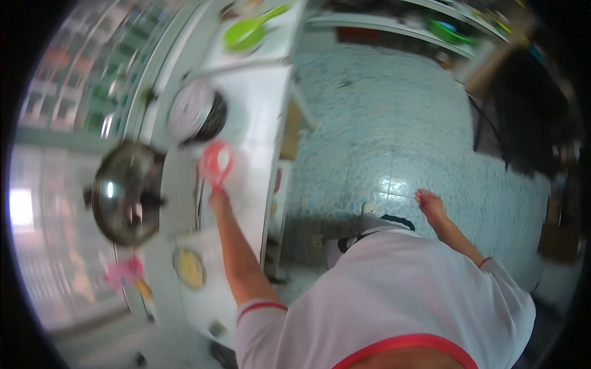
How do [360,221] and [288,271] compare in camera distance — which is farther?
[288,271]

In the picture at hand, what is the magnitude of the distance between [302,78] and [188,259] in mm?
1399

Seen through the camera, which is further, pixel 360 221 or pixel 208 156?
pixel 360 221

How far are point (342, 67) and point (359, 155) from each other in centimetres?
71.7

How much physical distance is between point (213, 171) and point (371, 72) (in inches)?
51.90

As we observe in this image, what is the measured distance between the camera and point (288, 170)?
0.957 metres

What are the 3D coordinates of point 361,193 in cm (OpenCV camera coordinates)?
(42.5, 1.0, 126.3)

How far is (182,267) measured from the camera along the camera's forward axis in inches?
27.04

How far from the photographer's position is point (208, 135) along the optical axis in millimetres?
582

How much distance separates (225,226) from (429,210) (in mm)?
538

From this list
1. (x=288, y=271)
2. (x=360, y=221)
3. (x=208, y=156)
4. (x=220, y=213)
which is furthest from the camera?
(x=288, y=271)

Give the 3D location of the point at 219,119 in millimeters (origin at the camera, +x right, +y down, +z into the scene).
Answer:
(-277, -254, 587)

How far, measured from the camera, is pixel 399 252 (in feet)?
0.796

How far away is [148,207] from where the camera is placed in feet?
1.589

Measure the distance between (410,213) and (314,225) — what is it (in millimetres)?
688

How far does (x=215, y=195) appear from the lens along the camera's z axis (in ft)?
1.757

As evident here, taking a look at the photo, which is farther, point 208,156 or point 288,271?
point 288,271

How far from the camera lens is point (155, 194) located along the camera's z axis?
0.467 m

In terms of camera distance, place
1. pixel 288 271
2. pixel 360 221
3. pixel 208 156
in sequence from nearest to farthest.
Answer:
1. pixel 208 156
2. pixel 360 221
3. pixel 288 271

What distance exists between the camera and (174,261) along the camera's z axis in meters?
0.696

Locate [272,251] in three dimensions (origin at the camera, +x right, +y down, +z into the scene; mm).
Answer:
(-137, 301, 940)

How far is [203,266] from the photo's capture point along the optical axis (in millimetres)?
691

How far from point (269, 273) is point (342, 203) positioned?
0.672 meters
